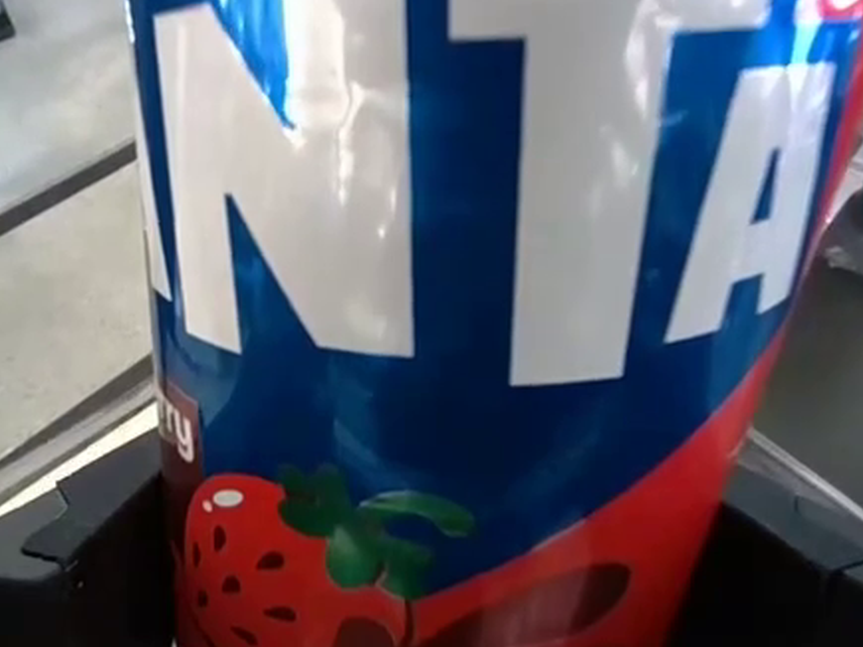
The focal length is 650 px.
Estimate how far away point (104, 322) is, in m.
1.331
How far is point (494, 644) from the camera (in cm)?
6.3
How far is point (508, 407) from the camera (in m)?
0.054
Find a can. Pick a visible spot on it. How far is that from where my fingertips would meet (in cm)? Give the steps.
Where the fingertips would meet: pixel (407, 443), depth ≈ 11.0 cm
Can: pixel (500, 306), depth ≈ 5.1 cm
Forward = object depth − fingertip depth = 5.1 − 11.0 = -5.9 cm
Right of the fingertips ≈ 0.2 cm
Down from the fingertips ≈ -2.1 cm
Total distance = √(forward² + right² + down²) = √((-5.9)² + 0.2² + (-2.1)²) = 6.3 cm
